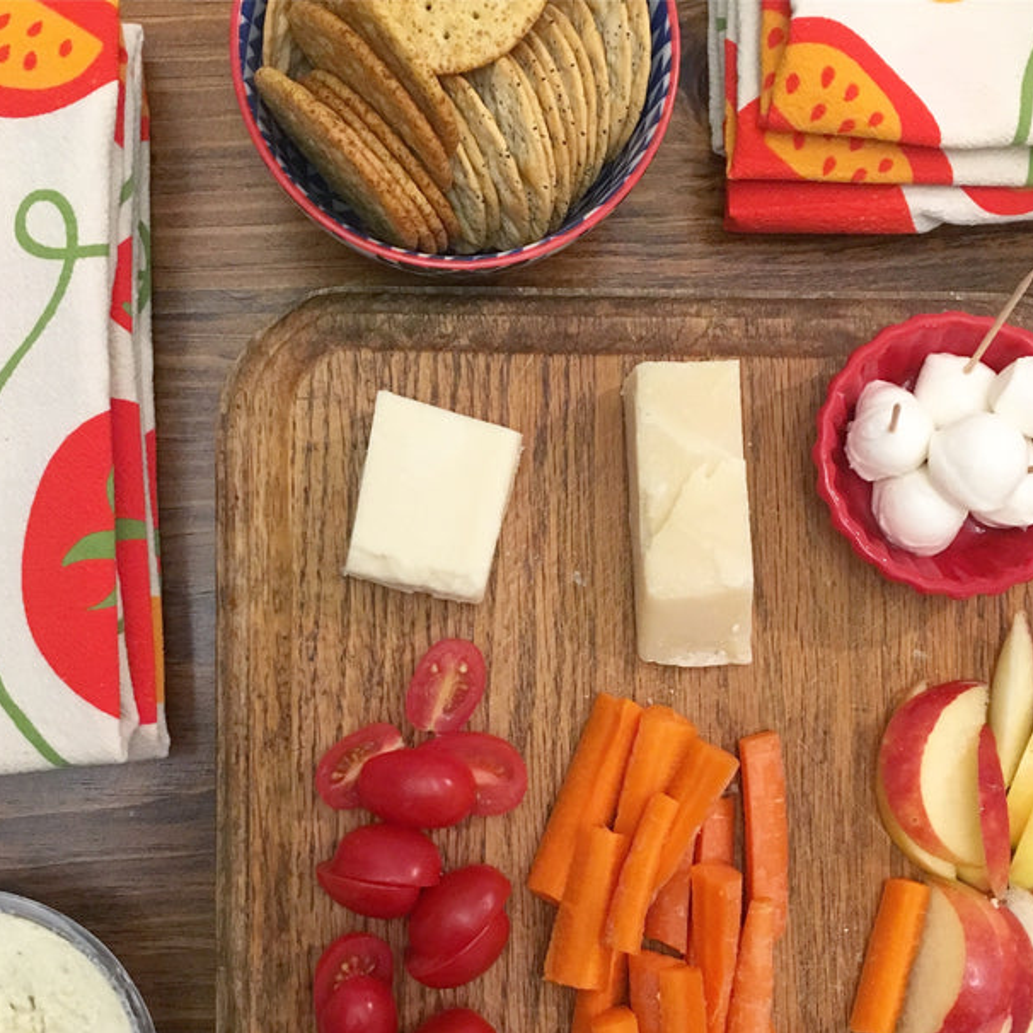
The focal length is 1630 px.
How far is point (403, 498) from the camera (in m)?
0.466
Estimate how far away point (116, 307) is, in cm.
46.3
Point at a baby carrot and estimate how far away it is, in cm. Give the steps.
Pixel: (585, 791)
Opposite edges: (539, 897), (624, 699)
Apparent span = √((624 - 539)² + (897 - 699)²) = 215 px
Physical span ≈ 6.3 cm
Depth = focal length × physical span / apparent span = 1630 × 6.3 / 215 = 47.8 cm
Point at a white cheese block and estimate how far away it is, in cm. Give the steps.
Pixel: (689, 513)
Opposite edges: (682, 363), (696, 663)
Apparent span = √((696 - 682)² + (663 - 363)²) = 300 px
Physical span ≈ 8.7 cm
Depth = focal length × physical span / apparent span = 1630 × 8.7 / 300 = 47.3 cm
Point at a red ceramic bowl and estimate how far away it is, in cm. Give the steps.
Pixel: (972, 542)
Opposite edges: (877, 334), (1003, 590)
Apparent span = √((1003 - 877)² + (590 - 334)²) = 285 px
Physical span ≈ 8.2 cm
Depth = focal length × physical span / apparent span = 1630 × 8.2 / 285 = 46.9 cm
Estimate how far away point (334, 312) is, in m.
0.488
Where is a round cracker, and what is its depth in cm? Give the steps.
Pixel: (520, 135)
Opposite edges: (496, 60), (546, 232)
Apparent span = √((546 - 496)² + (232 - 60)²) = 179 px
Physical span ≈ 4.8 cm
Depth = focal length × physical span / apparent span = 1630 × 4.8 / 179 = 43.7 cm
